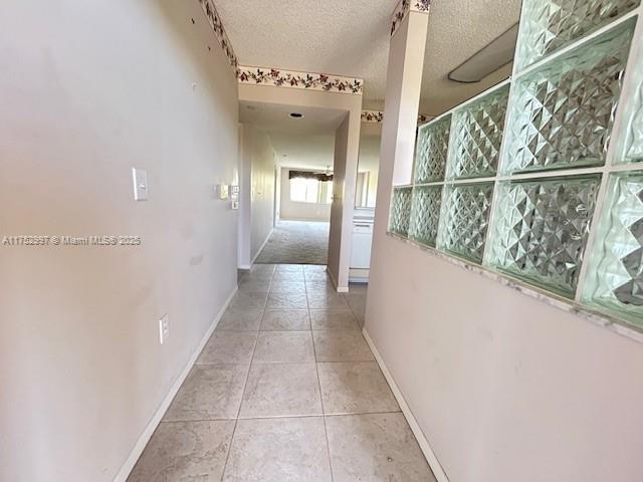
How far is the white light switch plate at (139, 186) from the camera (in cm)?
101.8
